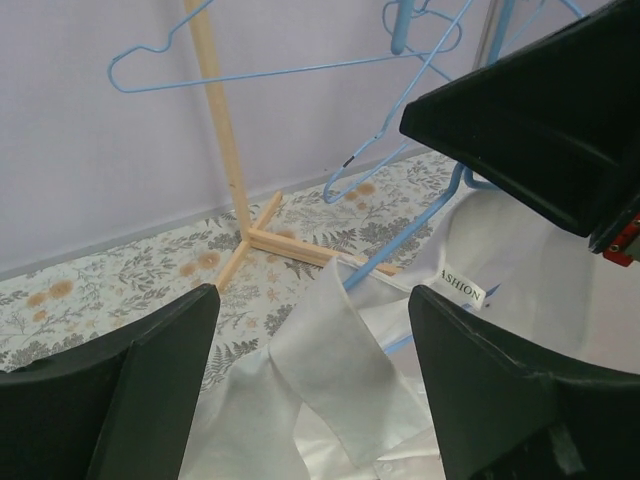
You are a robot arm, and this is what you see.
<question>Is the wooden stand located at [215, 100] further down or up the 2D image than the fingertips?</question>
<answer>Up</answer>
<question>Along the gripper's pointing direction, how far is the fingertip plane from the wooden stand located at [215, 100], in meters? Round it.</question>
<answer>0.39 m</answer>
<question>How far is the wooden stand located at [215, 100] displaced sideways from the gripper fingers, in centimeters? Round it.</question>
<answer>Left: 14 cm</answer>
